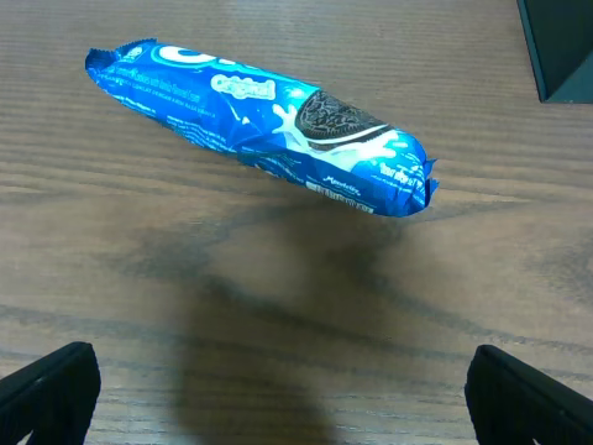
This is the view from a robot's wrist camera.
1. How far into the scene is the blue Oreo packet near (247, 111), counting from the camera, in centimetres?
19.4 centimetres
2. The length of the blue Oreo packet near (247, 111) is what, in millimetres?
183 millimetres
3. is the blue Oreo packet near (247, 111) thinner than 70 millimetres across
yep
